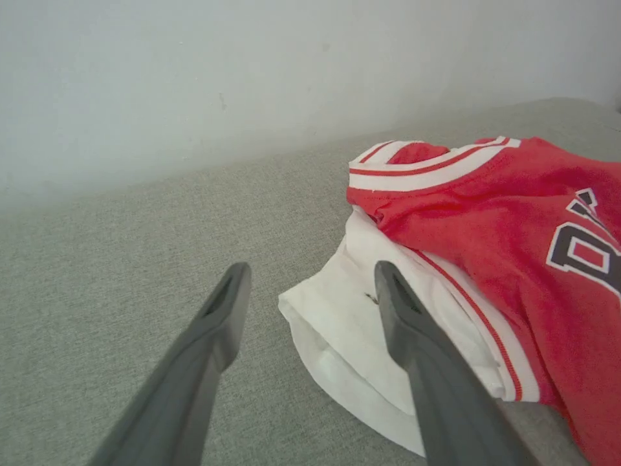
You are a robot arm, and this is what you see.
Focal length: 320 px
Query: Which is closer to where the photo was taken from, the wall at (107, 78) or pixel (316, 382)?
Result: pixel (316, 382)
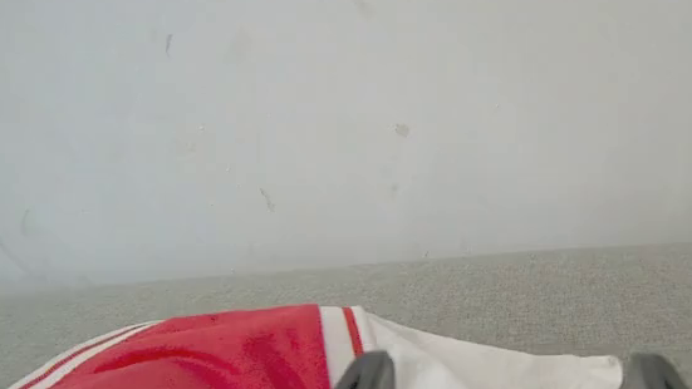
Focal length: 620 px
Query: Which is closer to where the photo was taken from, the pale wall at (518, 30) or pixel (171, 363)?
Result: pixel (171, 363)
